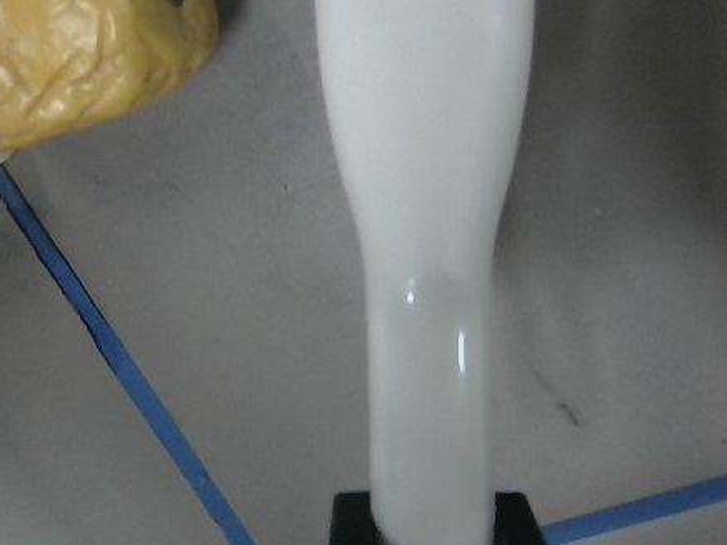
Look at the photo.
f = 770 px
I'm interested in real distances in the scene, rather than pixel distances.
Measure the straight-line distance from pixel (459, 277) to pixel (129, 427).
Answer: 19.2 cm
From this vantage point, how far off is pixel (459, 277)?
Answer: 13.9 cm
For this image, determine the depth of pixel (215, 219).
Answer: 24.9 cm
